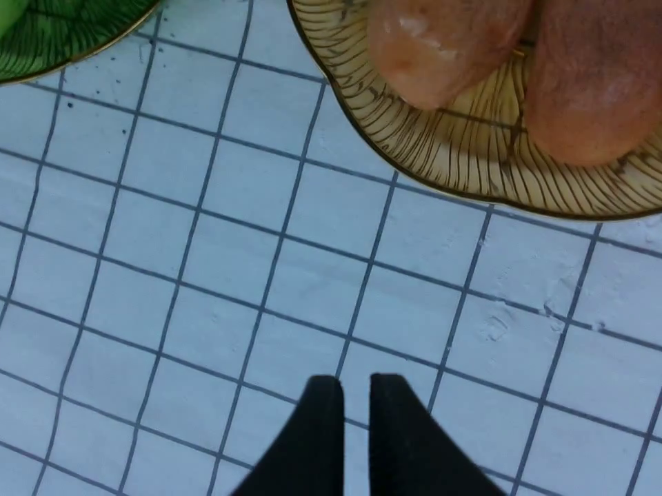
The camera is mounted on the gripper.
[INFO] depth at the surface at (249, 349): 13 inches
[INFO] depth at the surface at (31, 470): 14 inches
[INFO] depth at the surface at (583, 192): 11 inches
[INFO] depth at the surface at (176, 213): 13 inches
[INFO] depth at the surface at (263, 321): 13 inches
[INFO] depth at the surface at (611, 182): 11 inches
